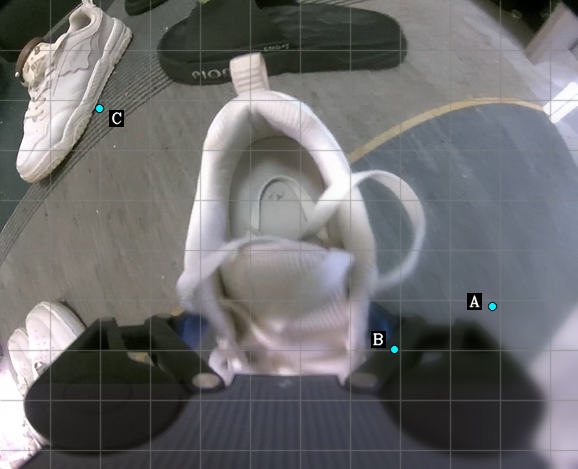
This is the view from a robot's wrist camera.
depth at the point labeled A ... 19.3cm
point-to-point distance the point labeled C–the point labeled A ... 51.6cm
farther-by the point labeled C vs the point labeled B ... 18.9cm
